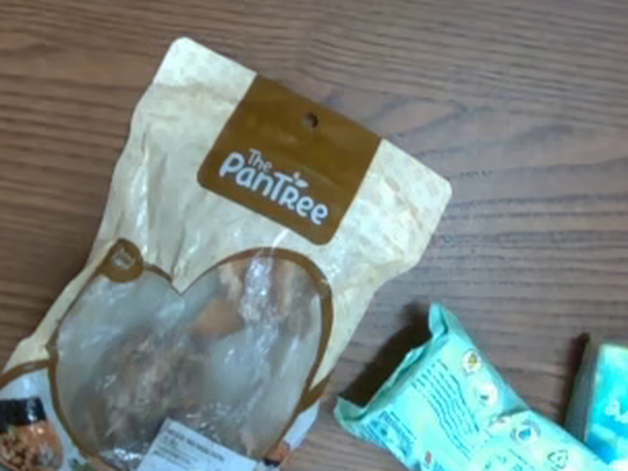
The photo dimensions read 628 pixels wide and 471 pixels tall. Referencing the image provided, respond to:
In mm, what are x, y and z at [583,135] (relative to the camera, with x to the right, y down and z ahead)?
(132, -49, 351)

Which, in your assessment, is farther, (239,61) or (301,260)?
(239,61)

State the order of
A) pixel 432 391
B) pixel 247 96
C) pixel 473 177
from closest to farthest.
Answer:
pixel 432 391
pixel 247 96
pixel 473 177

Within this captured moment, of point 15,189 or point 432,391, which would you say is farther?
point 15,189

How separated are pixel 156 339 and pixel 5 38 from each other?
172mm

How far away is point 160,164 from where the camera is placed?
314 mm

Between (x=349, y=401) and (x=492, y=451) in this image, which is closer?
(x=492, y=451)

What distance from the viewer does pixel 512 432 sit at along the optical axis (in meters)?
0.32

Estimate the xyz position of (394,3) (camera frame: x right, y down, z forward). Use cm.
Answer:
(3.9, -11.5, 34.7)

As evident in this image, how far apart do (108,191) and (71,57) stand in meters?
0.07

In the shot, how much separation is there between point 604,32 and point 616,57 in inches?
0.54

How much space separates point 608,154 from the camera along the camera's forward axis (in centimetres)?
35.1

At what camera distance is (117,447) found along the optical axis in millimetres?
294

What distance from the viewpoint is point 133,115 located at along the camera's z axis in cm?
33.6

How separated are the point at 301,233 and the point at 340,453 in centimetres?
11.6

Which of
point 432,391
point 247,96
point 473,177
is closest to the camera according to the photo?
point 432,391

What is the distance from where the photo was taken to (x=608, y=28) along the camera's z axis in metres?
0.35

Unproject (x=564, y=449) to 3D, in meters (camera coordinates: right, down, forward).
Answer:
(0.114, 0.098, 0.313)

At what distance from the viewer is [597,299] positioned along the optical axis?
0.35 metres

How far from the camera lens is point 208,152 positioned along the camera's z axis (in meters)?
0.31

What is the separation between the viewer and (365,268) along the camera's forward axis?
12.81 inches

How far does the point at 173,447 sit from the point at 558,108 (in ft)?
0.81

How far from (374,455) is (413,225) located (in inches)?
4.60
